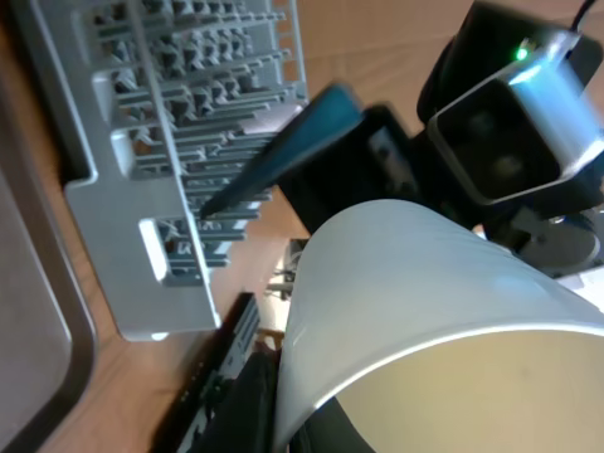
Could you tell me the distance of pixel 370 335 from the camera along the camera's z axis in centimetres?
6.8

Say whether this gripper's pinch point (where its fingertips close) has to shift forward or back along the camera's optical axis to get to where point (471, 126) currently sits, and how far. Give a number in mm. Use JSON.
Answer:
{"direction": "forward", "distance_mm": 60}

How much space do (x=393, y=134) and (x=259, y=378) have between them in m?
0.140

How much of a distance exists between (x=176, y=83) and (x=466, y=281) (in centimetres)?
43.5

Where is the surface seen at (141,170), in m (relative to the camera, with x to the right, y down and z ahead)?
(-0.120, -0.042, 0.297)

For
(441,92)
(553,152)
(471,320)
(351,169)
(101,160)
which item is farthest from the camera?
(101,160)

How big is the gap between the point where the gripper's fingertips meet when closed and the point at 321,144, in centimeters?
9.7

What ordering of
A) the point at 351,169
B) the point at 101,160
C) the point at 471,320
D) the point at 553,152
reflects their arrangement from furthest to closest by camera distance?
the point at 101,160, the point at 351,169, the point at 553,152, the point at 471,320

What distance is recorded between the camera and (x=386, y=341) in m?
0.065

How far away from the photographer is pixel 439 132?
6.49 inches

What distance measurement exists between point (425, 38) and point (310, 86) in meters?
0.238

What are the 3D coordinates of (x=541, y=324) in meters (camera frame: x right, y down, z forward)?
(0.038, 0.015, 0.066)

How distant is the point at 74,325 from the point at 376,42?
0.743 meters

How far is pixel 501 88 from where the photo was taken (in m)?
0.140

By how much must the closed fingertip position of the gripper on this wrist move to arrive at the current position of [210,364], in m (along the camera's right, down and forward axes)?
(-0.113, 0.147, 0.433)

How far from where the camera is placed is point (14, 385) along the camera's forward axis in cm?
25.9

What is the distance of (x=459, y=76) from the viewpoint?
22.6 centimetres

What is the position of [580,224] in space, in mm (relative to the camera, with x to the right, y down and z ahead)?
(158, -1, 241)

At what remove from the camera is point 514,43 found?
0.205m

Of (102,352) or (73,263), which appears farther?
(102,352)

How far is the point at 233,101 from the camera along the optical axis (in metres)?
0.565

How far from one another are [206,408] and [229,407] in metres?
0.465

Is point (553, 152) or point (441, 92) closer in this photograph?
point (553, 152)

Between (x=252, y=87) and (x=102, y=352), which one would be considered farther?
(x=252, y=87)

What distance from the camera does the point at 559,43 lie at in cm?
19.7

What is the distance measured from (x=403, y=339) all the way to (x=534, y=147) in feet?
0.355

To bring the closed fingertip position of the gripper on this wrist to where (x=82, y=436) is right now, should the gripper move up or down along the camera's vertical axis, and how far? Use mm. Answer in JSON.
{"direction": "down", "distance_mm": 137}
